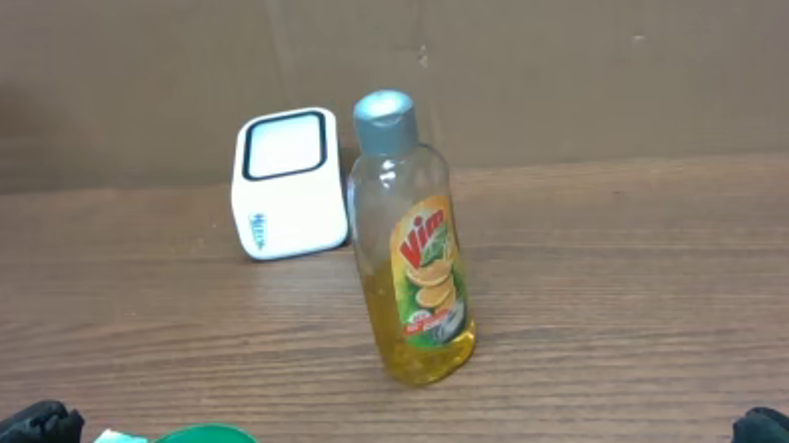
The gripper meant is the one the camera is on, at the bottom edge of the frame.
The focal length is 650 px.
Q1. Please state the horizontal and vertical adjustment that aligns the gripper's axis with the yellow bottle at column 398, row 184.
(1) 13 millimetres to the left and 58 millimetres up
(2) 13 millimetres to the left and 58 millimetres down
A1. (2)

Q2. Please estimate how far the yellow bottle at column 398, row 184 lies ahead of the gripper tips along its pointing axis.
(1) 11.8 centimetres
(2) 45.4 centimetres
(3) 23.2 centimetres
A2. (3)

